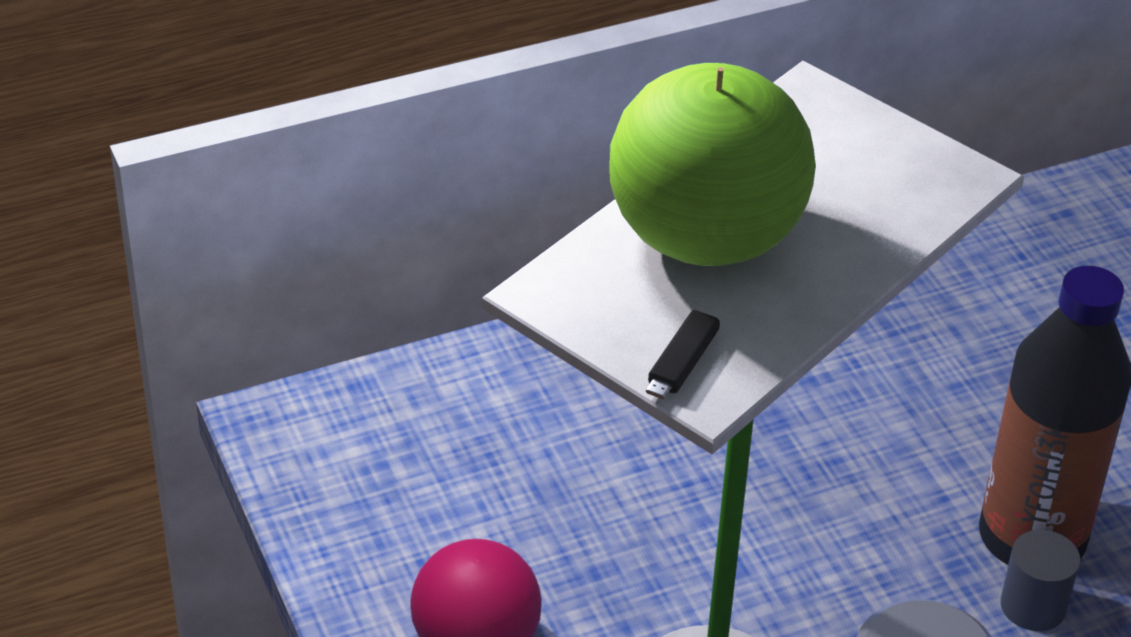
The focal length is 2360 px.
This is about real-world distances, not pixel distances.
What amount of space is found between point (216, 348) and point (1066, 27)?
0.596 metres

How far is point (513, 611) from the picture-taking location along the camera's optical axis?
1171mm

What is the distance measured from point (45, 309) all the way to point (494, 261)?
1.016 m

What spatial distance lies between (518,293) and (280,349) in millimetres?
533

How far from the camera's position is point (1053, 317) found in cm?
118.1

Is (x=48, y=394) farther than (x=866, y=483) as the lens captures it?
Yes

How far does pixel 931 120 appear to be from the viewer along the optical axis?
156.6 centimetres

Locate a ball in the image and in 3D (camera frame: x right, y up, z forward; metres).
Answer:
(476, 592), at (-0.044, -0.136, 1.166)

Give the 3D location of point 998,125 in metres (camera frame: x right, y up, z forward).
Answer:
(0.293, 0.130, 1.597)

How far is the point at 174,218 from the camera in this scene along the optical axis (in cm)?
135.9

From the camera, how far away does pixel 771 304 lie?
0.953 meters

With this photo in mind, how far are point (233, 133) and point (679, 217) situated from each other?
483 millimetres

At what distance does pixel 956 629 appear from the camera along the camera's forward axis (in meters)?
1.081

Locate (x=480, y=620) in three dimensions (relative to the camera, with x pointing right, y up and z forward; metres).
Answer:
(-0.042, -0.149, 1.165)

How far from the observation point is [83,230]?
2.470 m

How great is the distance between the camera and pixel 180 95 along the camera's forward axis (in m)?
2.637

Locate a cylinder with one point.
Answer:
(1040, 580)

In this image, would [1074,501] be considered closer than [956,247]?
Yes
